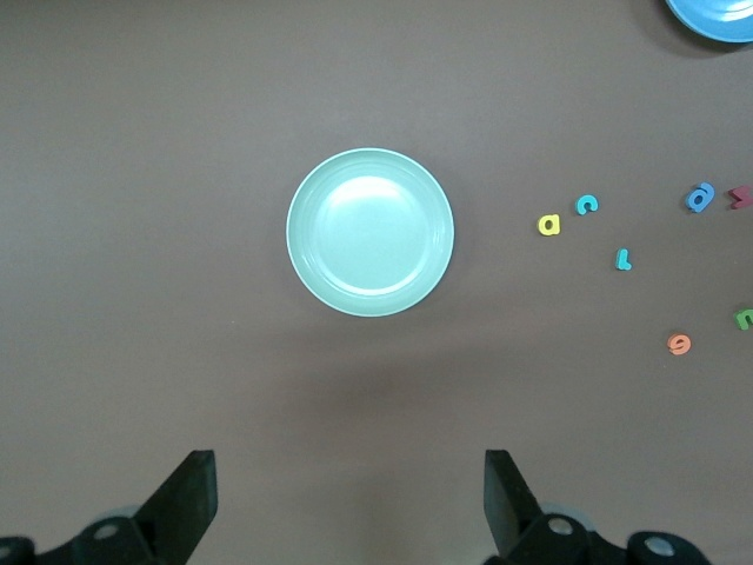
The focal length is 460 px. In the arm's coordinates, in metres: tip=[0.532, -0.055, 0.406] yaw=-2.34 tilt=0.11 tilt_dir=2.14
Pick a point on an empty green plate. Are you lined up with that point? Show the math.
Empty green plate: pixel (368, 231)
Where the gripper would land: (379, 274)
Error right in the picture ≈ -0.012 m
Error up in the picture ≈ 0.054 m
Picture right, in the arm's axes = (cos(yaw), sin(yaw)) = (cos(-2.34), sin(-2.34)) = (-0.696, -0.718)
Picture up, in the arm's axes = (-sin(yaw), cos(yaw)) = (0.718, -0.696)
Move = error right · picture right + error up · picture up = -0.012 · (-0.696, -0.718) + 0.054 · (0.718, -0.696) = (0.047, -0.029) m
Goal = tip + move = (0.532, -0.055) + (0.047, -0.029) = (0.579, -0.084) m
Length of the move = √(0.047² + (-0.029)²) = 0.055 m
Lined up (within 0.02 m)? 0.055 ≥ 0.02, so no
